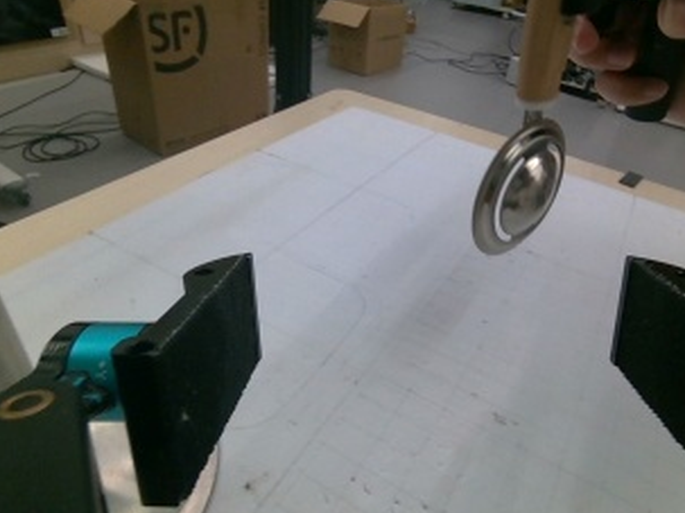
> Camera distance of the bowl seen at 518,200? Roughly is fine.
about 22 centimeters
> Out of the point at 150,387 and the white gridded mat seen at 385,328, which one is the farther away?
the white gridded mat seen at 385,328
> how much further back is the point at 419,44 compared to the point at 175,383
Roughly is fine.
about 337 centimeters
> When you look at this picture and think about how far things are from the camera, which would you say is nearer, the handle seen at 541,46 or the point at 116,125?
the handle seen at 541,46
> How far is the point at 634,166 from me, looking through this camera? Roughly is fine.
about 213 centimeters
> What's the camera's distance to the point at 48,48? Roughly is fine.
about 241 centimeters
> Measure the straight-line distance from the bowl seen at 518,200 to the handle seen at 541,46. Roughly is fine.
about 7 centimeters
> How far is the point at 254,100 from where the picture was taken? Roughly is fine.
about 198 centimeters
